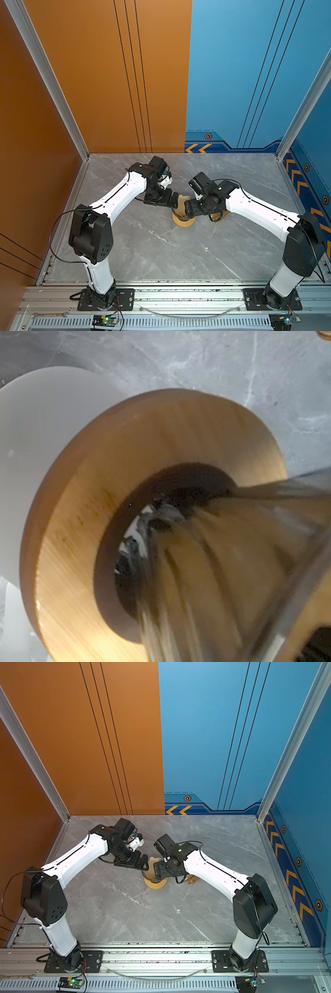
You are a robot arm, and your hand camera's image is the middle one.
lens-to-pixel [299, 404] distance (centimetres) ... 34.1
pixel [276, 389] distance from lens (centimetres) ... 32.4
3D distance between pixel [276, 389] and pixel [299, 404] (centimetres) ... 2.4
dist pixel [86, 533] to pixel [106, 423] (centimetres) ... 3.1
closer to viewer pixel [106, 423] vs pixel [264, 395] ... pixel [106, 423]
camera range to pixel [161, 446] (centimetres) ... 14.3
